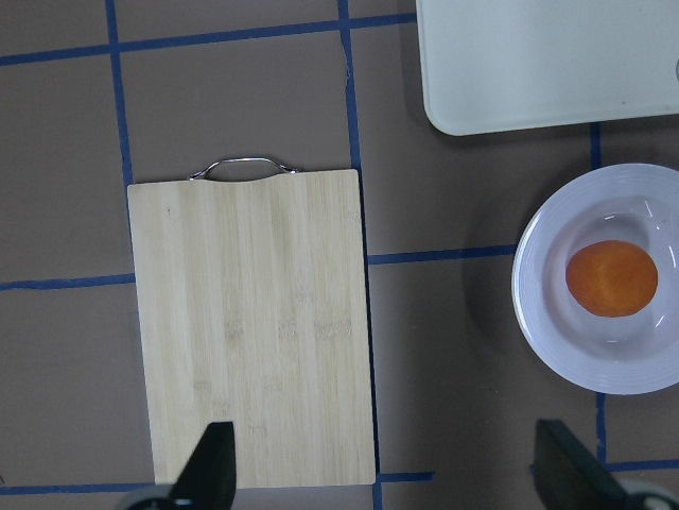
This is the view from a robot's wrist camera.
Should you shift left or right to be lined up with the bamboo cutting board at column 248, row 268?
left
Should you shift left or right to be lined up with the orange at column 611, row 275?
right
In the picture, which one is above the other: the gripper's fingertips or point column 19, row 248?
point column 19, row 248
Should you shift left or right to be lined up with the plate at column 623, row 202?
right
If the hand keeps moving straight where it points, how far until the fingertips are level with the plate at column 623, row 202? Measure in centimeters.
approx. 33.1 cm
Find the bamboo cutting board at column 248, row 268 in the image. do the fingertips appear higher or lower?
lower
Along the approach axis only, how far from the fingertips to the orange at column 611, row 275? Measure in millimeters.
approx. 292 mm
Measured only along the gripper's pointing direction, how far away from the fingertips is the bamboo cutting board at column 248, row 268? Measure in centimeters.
approx. 35.9 cm
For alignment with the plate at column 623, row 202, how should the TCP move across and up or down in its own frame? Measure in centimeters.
right 25.9 cm / up 7.4 cm
